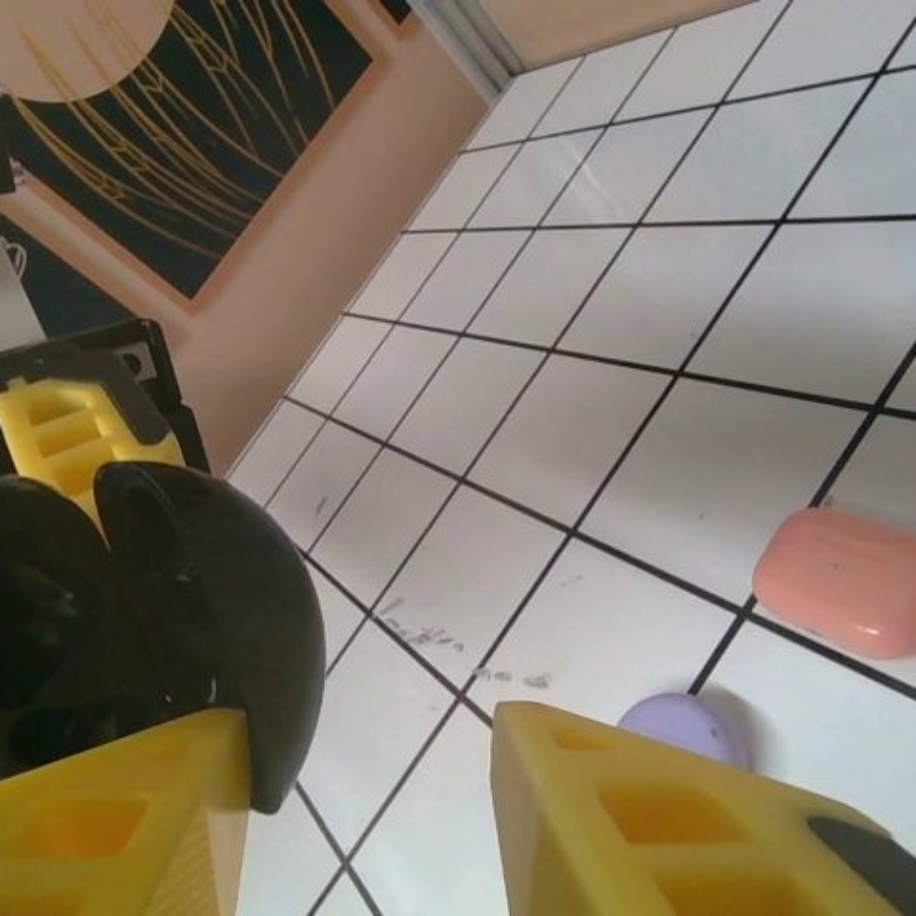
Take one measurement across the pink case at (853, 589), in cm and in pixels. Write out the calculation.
Real span ≈ 4.4 cm
Opposite edges: (830, 638), (885, 524)
Span in the image = √((885 − 830)² + (638 − 524)²) = 127 px
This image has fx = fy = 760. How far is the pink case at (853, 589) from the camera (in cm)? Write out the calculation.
Depth = focal length × real span / span in the image = 760 × 4.4 / 127 = 26.3 cm
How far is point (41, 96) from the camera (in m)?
0.643
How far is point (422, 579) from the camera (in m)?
0.447
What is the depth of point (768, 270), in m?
0.385
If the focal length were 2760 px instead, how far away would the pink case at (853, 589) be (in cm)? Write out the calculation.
Depth = focal length × real span / span in the image = 2760 × 4.4 / 127 = 95.6 cm
